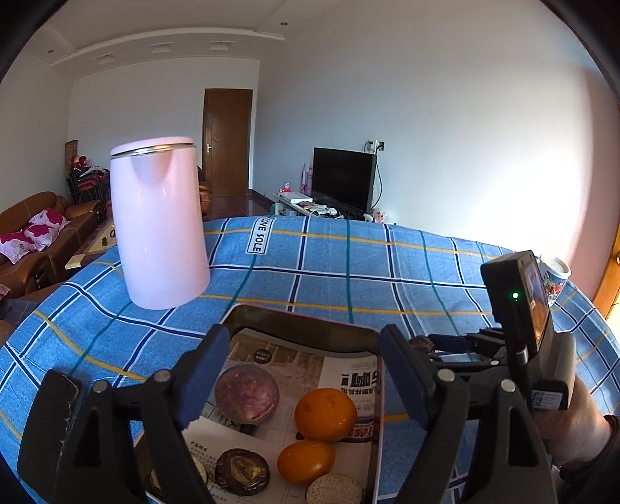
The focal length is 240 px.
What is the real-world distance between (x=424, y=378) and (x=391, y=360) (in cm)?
2.4

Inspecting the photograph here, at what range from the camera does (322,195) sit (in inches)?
80.97

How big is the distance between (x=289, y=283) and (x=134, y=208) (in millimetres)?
238

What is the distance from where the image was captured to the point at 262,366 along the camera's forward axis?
0.22m

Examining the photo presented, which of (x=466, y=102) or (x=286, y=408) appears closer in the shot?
(x=286, y=408)

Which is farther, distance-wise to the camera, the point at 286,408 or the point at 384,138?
the point at 384,138

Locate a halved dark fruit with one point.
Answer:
(241, 470)

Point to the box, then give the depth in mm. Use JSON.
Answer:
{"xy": [302, 318], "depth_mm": 224}

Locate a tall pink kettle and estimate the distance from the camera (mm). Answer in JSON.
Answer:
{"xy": [159, 220], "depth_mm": 235}

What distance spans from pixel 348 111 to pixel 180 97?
301.2 centimetres

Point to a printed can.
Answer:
[555,277]

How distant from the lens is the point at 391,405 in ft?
0.59

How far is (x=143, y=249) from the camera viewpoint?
23.9cm

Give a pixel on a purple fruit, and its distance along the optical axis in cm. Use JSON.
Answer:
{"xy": [247, 394], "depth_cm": 14.4}

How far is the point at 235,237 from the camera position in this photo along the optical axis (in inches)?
16.20

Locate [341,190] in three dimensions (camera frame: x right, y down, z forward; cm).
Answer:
(30.4, -59.3, 181.2)

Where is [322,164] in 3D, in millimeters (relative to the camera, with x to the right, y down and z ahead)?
(166, -892, 1955)

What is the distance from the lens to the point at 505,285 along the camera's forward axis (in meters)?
0.11

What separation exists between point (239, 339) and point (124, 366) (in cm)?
13.5

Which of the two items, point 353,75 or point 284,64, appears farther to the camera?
point 284,64

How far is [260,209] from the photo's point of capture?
3.53 meters

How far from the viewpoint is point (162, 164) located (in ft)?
0.68
